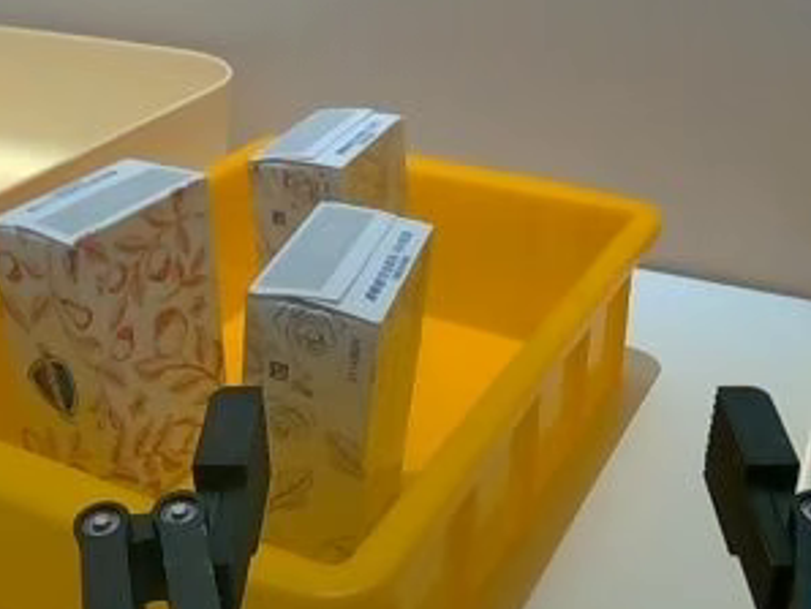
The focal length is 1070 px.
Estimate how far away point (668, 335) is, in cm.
46.7
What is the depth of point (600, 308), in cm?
34.1
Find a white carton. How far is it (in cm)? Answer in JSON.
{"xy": [104, 265], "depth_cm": 30.5}
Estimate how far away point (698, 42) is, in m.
0.478
